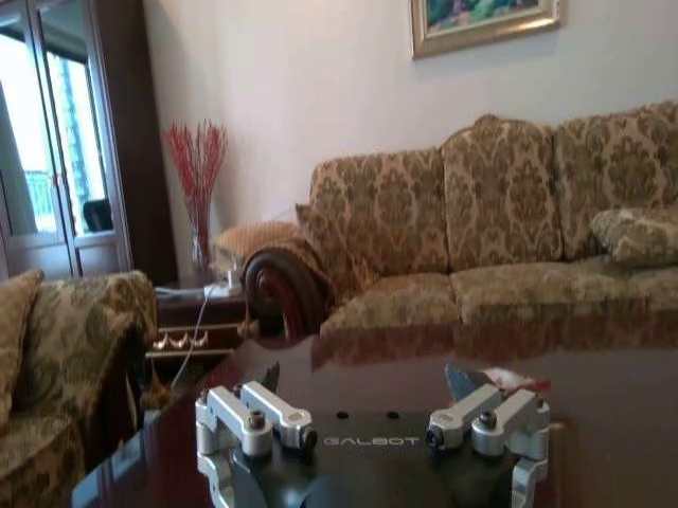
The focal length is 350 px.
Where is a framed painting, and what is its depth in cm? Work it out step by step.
Location: (446, 25)
Endpoints: (412, 29), (552, 29)
Apparent size = 552 - 412 = 140 px
Real size ≈ 74.2 cm
Distance = focal length * real size / apparent size = 350 * 74.2 / 140 = 185.5 cm
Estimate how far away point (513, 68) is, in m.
1.908
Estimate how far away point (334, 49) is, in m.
2.123
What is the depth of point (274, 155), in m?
2.256
